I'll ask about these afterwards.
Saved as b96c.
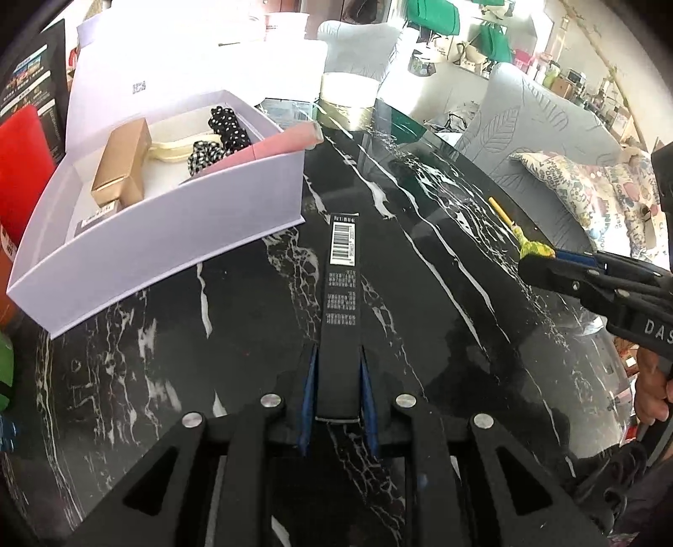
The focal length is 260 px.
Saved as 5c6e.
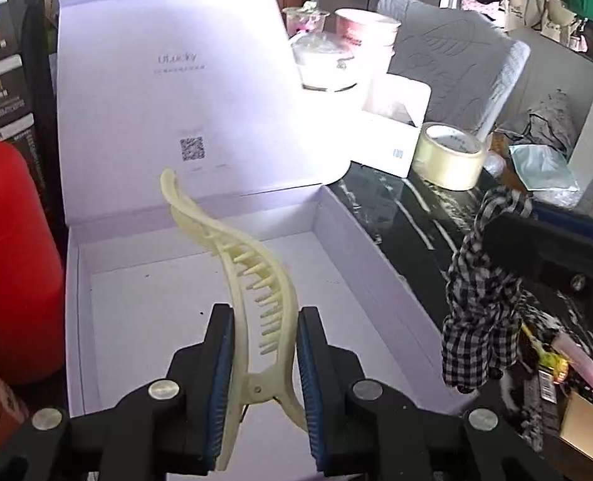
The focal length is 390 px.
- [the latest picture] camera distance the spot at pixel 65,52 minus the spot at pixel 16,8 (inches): 3.2
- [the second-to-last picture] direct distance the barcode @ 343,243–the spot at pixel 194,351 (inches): 4.1
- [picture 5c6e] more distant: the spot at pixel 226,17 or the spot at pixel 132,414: spot at pixel 226,17
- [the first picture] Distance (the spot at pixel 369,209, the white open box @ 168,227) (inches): 5.9
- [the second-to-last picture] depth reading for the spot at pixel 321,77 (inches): 13.6
